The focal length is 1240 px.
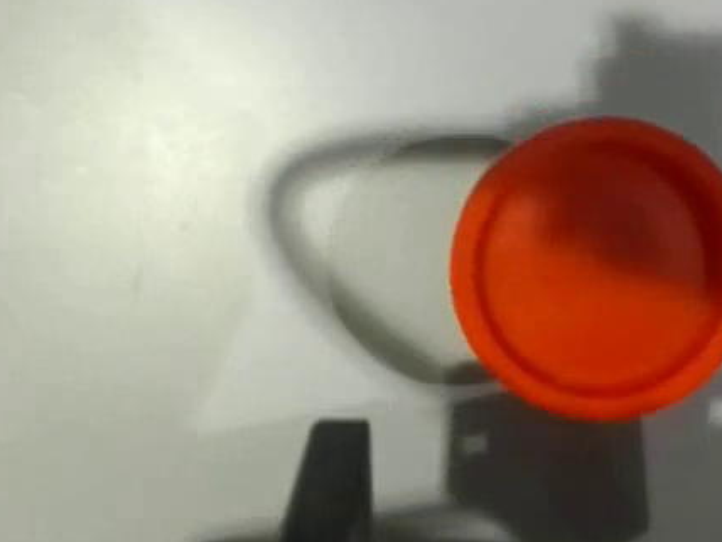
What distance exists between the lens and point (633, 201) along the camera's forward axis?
0.205m

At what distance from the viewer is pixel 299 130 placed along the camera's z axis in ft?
0.853

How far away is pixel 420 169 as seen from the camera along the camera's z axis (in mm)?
258

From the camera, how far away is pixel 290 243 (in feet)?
0.861

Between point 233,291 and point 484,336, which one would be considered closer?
point 484,336

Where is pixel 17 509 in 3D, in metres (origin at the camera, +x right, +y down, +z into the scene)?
(-0.073, 0.051, 0.273)

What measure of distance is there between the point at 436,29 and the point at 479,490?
98 millimetres

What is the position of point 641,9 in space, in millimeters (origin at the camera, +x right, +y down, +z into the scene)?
(58, -54, 251)

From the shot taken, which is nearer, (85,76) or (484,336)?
(484,336)

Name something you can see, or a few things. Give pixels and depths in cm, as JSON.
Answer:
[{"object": "orange-lidded Play-Doh tub", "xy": [608, 271], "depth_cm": 20.7}]

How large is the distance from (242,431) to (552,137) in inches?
4.06

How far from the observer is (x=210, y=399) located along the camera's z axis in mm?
267

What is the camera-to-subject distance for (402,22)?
0.256 metres

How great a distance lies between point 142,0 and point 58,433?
9.3 centimetres

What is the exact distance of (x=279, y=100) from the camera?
0.852 ft

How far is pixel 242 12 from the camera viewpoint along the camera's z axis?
10.18 inches

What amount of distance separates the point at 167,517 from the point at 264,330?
0.151 feet
